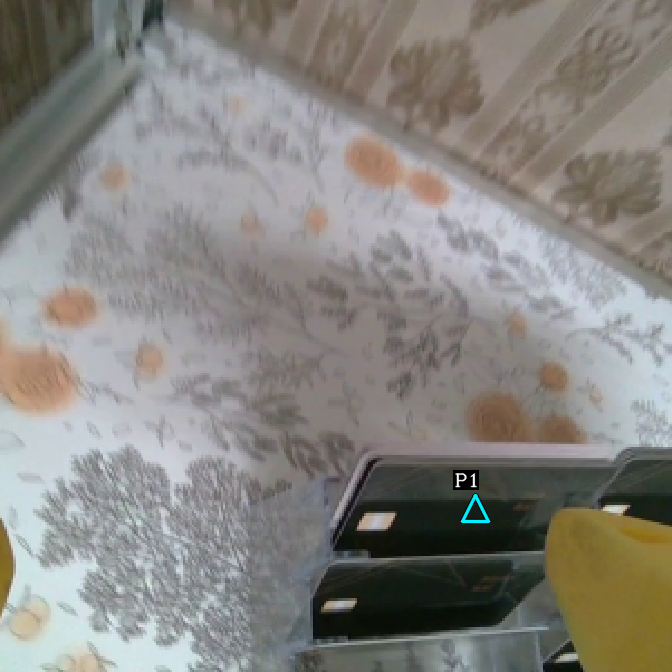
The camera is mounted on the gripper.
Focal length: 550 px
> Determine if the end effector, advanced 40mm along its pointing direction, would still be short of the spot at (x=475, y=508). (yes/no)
yes
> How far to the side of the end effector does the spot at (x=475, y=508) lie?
right by 64mm
